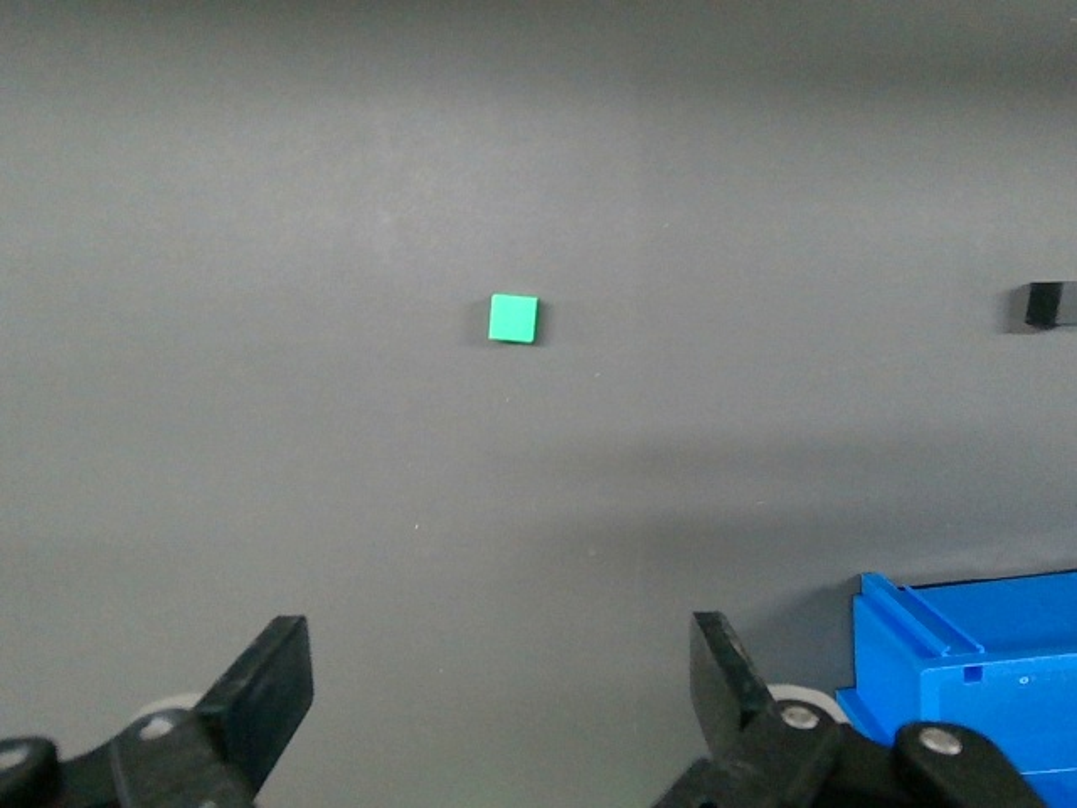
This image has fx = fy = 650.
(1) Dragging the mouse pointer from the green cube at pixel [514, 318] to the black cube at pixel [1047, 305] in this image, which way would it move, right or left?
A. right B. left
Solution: A
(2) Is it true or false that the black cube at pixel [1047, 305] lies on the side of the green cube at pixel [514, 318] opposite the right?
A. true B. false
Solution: B
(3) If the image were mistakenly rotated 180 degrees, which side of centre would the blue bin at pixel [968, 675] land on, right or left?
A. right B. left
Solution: B
